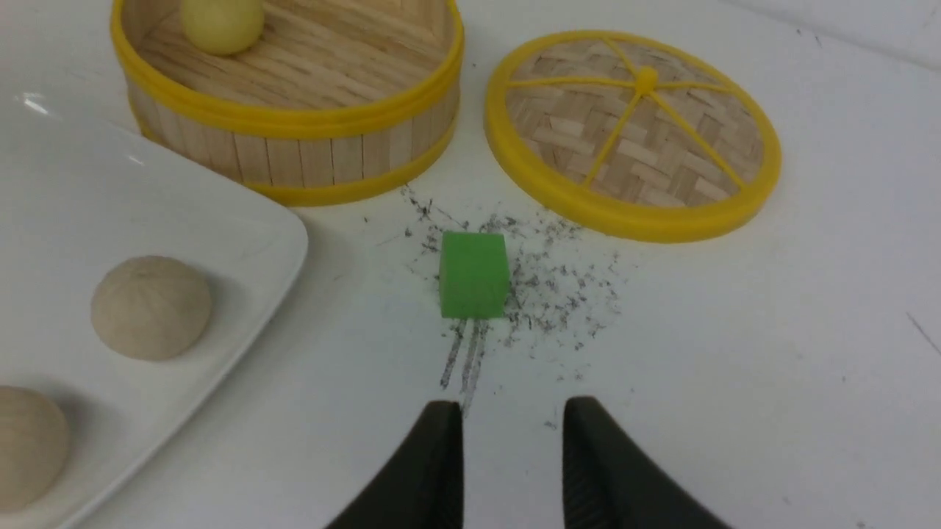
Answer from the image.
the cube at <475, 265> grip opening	3.8 cm
